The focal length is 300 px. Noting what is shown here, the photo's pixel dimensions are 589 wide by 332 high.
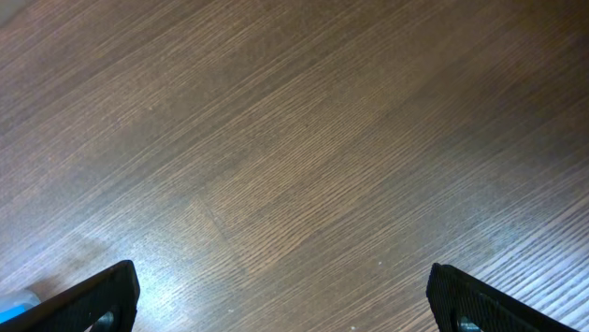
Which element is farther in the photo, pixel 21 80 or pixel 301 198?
pixel 21 80

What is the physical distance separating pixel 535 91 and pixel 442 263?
191mm

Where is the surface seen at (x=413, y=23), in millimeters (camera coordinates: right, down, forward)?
(121, -145, 308)

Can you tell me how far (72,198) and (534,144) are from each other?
470 millimetres

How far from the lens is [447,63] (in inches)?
11.93

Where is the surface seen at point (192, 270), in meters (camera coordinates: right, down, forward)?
(-0.103, 0.105, 0.302)

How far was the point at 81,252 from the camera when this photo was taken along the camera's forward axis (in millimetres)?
310

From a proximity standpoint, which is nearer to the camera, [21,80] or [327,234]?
[327,234]

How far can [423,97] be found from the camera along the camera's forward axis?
0.302m

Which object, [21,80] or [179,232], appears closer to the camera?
[179,232]

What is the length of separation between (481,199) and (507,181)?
0.097 ft

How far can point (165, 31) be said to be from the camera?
0.323 meters

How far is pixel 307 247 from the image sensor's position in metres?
0.298

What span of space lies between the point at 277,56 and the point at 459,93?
0.612ft

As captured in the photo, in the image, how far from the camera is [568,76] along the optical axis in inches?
11.63

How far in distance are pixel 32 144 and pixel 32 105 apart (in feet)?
0.143

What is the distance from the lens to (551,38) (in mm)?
299

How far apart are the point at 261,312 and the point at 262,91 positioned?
221mm

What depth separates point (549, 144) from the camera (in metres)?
0.292

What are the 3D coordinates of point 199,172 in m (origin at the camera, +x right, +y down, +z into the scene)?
(-0.097, 0.007, 0.309)

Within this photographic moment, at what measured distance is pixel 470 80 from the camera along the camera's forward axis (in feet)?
0.986
